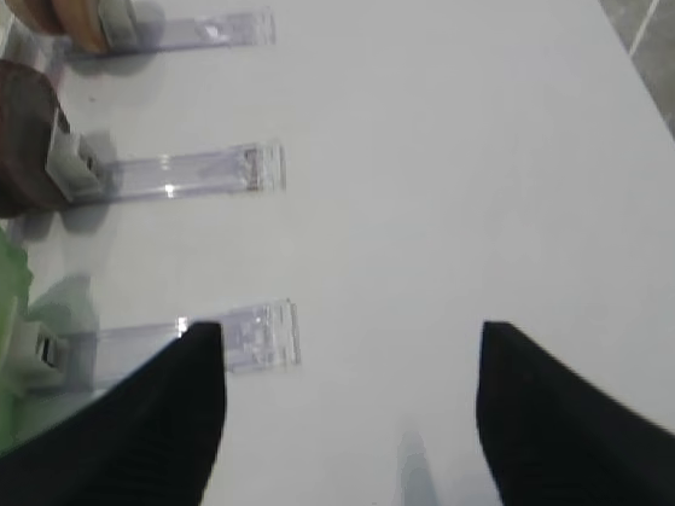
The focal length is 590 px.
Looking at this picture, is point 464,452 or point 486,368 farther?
point 464,452

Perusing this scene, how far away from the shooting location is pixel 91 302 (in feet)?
1.17

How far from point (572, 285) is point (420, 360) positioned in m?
0.10

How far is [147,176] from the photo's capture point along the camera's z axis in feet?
1.33

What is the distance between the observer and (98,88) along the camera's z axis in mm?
451

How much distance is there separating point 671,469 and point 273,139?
0.38m

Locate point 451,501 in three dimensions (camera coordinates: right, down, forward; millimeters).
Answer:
(56, 122, 292)

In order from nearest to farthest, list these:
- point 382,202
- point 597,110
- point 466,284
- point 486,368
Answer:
point 486,368 → point 466,284 → point 382,202 → point 597,110

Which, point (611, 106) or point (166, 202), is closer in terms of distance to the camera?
point (166, 202)

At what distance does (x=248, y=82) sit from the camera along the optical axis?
448 mm

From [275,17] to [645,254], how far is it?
1.099 feet

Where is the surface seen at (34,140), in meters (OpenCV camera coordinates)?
(-0.176, -0.065, 0.348)

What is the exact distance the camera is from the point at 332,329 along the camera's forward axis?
34.1 centimetres

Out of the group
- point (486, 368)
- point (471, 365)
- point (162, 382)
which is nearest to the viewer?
point (162, 382)

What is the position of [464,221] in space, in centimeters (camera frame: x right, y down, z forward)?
(8.1, -2.0, 37.6)

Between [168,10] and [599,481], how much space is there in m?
0.51

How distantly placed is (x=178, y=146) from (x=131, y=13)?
12.8cm

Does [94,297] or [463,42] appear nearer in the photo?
[94,297]

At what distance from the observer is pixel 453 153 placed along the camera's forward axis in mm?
405

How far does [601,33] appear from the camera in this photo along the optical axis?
1.519 feet

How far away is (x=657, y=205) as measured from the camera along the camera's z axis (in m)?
0.38

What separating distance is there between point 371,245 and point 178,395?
0.917ft

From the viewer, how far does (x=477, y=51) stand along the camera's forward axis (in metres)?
0.46
